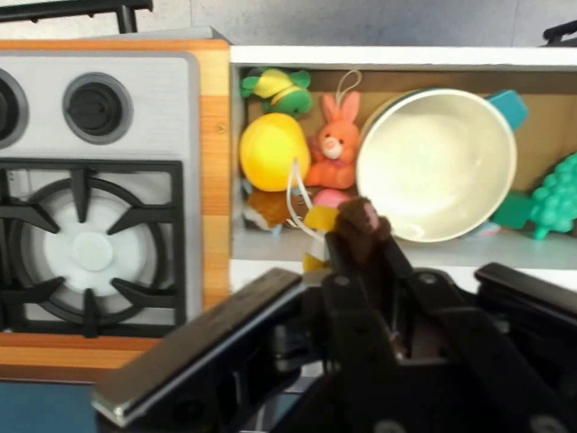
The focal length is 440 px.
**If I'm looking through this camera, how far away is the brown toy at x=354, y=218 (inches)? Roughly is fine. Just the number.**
6

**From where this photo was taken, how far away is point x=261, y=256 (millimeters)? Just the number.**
341

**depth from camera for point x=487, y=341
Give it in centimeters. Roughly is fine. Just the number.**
9

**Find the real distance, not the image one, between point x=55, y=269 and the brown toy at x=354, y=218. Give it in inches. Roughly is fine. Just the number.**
11

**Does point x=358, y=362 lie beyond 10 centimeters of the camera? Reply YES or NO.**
NO

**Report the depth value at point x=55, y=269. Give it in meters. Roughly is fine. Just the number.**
0.34

